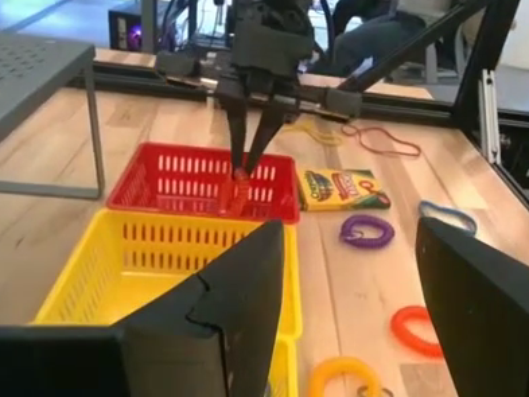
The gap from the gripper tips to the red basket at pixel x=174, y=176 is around 36.8 centimetres.
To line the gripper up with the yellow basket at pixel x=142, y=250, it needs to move 15.1 centimetres left.
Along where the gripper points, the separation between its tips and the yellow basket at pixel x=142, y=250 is 20.7 centimetres.
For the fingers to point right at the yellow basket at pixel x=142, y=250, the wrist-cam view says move down.
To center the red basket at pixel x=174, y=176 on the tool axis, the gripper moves 15.6 centimetres left and 11.1 centimetres down.
